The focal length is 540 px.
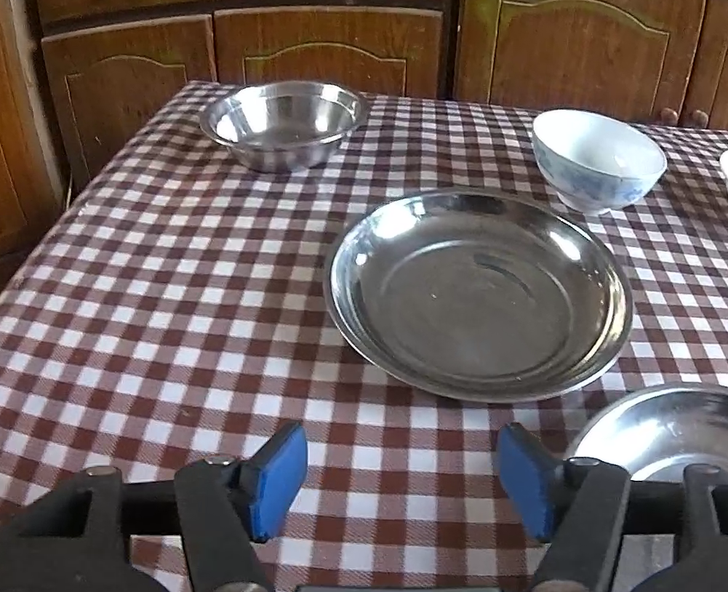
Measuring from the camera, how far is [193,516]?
3.07 inches

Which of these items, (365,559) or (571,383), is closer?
(365,559)

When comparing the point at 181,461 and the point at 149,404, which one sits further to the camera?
the point at 149,404

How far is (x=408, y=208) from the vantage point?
0.42 m

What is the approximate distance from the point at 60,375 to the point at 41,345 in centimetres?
3.5

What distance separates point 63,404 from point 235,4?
2.278ft

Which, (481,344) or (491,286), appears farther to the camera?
(491,286)

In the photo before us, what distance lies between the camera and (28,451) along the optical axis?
10.67 inches

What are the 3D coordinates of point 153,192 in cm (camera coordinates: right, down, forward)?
(-20.2, -9.9, 48.4)

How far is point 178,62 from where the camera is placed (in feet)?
2.67

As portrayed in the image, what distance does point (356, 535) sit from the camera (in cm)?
25.0

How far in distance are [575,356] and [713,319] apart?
14.2 cm

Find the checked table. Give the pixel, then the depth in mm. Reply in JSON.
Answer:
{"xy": [151, 281], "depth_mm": 391}

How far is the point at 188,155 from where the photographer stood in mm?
541

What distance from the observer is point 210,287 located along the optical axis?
0.39m

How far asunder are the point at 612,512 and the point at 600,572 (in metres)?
0.02

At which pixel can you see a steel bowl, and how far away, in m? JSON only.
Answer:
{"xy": [285, 121], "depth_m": 0.552}

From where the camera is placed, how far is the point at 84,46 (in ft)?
2.64

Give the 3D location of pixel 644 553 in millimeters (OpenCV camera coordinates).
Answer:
(136, 127, 219)

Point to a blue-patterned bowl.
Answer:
[598, 156]
